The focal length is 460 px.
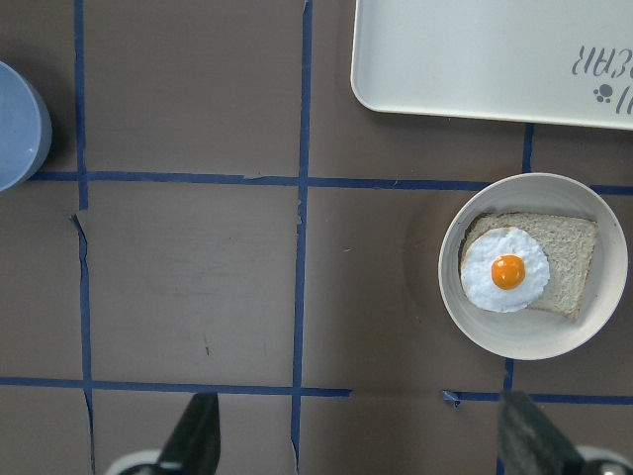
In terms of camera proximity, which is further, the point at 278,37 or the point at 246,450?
the point at 246,450

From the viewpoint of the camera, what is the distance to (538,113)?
48.8 centimetres

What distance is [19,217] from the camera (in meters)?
0.51

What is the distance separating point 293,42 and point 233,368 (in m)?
0.37

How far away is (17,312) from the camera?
519mm

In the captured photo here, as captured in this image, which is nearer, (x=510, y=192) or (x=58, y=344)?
(x=510, y=192)

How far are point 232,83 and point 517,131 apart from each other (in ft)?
1.02

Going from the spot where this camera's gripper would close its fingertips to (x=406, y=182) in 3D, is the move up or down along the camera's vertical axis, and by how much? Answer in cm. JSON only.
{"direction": "up", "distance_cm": 11.8}

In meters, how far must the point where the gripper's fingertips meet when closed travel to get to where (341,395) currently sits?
0.39

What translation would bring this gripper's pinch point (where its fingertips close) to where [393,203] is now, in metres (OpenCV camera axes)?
(0.067, -0.095, 0.341)

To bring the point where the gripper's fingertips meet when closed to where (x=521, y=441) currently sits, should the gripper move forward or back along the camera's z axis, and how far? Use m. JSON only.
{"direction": "back", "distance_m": 0.032}

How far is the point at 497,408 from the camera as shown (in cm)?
52.7

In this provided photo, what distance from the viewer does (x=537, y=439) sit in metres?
0.12

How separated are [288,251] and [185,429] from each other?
389mm

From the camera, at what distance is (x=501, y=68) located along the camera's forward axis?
1.586 feet

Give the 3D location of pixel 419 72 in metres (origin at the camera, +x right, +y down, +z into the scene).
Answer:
(0.105, -0.174, 0.485)

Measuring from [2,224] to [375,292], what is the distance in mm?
423

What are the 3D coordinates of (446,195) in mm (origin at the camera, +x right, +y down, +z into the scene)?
(137, -45, 500)

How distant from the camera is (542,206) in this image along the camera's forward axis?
1.623 feet

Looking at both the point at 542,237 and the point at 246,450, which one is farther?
the point at 246,450

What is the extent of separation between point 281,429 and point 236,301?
0.16 meters

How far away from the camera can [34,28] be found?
1.589ft

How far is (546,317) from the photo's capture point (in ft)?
1.67

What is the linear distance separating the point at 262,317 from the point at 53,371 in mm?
251

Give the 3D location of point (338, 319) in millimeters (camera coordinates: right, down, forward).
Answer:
(20, 93, 517)
